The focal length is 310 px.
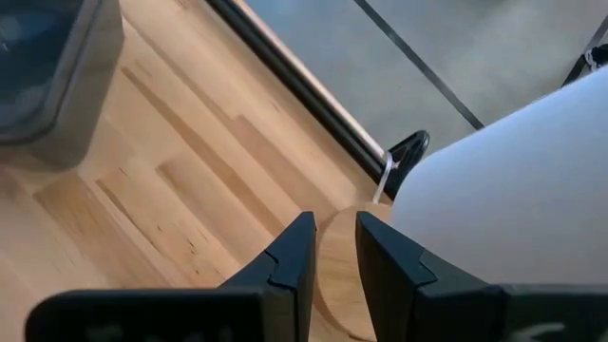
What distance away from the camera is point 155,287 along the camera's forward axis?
28.4 centimetres

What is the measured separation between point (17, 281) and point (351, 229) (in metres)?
0.307

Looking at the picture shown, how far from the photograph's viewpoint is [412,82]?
5.695 ft

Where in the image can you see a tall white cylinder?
(514, 190)

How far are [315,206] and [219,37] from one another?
0.243 meters

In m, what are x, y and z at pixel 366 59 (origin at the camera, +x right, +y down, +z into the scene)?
(0.316, -0.611, 1.670)

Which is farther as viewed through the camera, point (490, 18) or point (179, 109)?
point (490, 18)

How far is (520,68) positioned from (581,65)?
2.400 ft

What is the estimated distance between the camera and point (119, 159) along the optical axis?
307 mm

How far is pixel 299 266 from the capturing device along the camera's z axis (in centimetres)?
6.7

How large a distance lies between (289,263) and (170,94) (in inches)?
13.10

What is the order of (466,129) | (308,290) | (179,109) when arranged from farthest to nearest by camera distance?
(466,129), (179,109), (308,290)

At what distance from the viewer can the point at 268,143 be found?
1.199ft

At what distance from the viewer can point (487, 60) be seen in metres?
2.013

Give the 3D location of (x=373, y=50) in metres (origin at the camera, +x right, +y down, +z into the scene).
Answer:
(0.367, -0.674, 1.711)

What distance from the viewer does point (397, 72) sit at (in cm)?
171.7

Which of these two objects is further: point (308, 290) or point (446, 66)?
point (446, 66)

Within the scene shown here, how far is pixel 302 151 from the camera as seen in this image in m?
0.377
